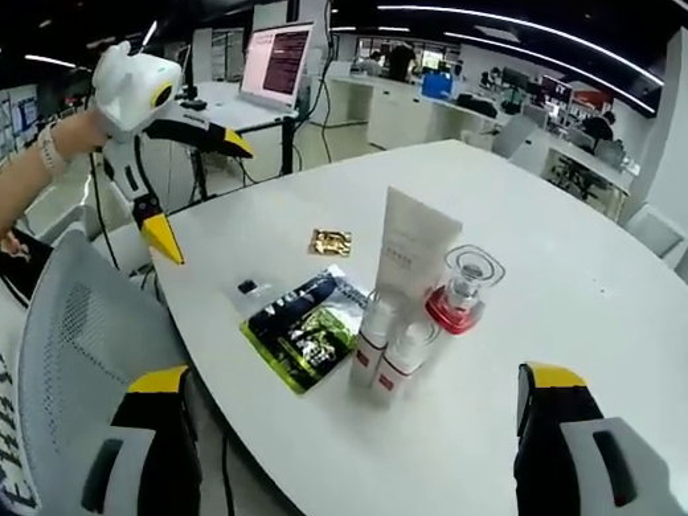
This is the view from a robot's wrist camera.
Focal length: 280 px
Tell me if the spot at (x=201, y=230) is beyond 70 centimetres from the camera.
No
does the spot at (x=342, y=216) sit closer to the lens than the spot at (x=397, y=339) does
No
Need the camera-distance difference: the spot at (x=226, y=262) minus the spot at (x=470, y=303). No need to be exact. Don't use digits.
Twenty-one centimetres
